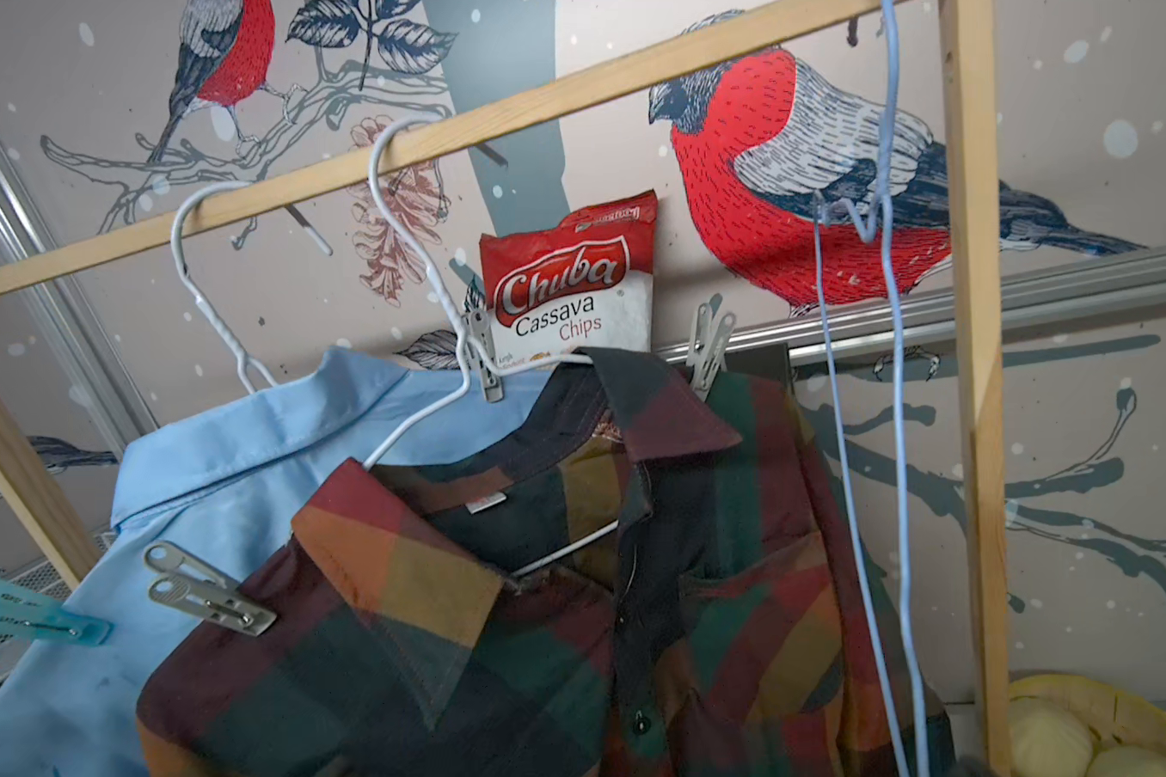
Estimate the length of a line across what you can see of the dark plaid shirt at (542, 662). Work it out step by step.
Physical size ≈ 40.8 cm
Edges: (161, 665), (872, 661)
Size in pixels = √((872 − 161)² + (665 − 661)²) = 711 px
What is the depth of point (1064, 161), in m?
0.461
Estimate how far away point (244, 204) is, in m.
0.281
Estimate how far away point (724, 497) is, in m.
0.389
